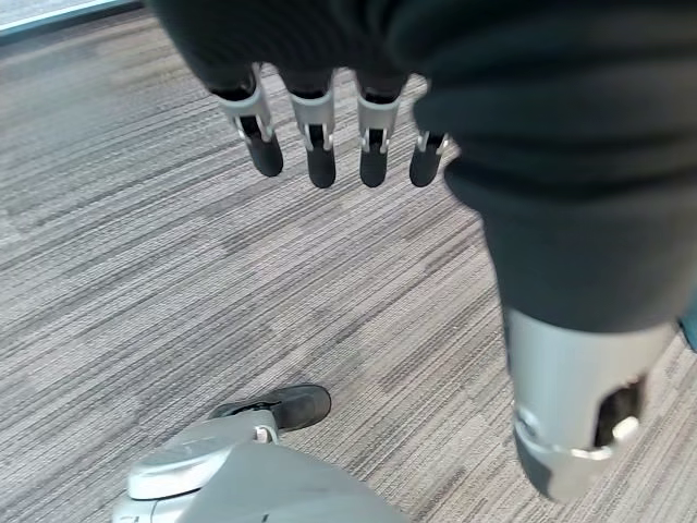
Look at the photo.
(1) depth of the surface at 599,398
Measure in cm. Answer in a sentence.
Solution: The camera is separated from the surface at 599,398 by 7.9cm.
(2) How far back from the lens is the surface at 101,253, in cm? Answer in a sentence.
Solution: The surface at 101,253 sits 58.3cm from the camera.
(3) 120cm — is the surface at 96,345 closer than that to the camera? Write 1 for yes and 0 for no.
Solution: 1
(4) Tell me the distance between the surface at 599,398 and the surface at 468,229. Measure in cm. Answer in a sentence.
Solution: The surface at 599,398 and the surface at 468,229 are 73.1cm apart.
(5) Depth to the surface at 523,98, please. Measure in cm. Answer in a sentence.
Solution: Along the camera's viewing axis, the surface at 523,98 is 5.3cm out.
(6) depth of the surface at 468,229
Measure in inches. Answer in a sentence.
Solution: The camera is separated from the surface at 468,229 by 30.2in.
